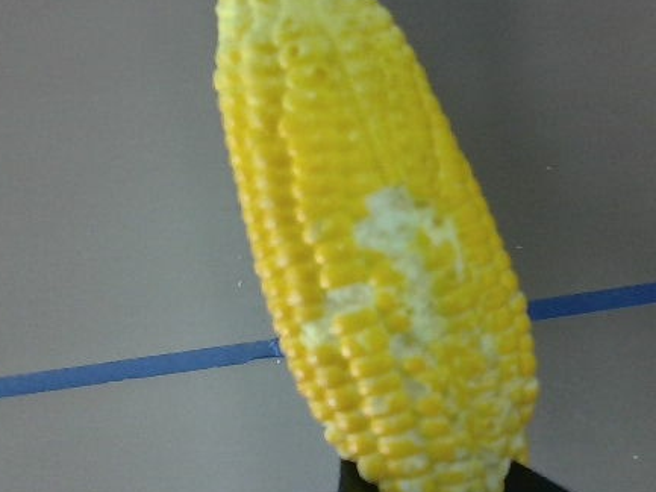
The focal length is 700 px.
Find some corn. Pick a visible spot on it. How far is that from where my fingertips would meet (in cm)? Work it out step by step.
Where the fingertips would meet: at (423, 465), depth ≈ 16.0 cm
Corn: at (397, 305), depth ≈ 12.5 cm
Forward = object depth - fingertip depth = 12.5 - 16.0 = -3.5 cm
Right of the fingertips ≈ -0.7 cm
Down from the fingertips ≈ -4.1 cm
Distance = √(forward² + right² + down²) = √((-3.5)² + (-0.7)² + (-4.1)²) = 5.4 cm
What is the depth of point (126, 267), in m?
0.31
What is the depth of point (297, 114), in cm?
13.1
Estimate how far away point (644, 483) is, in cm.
32.0
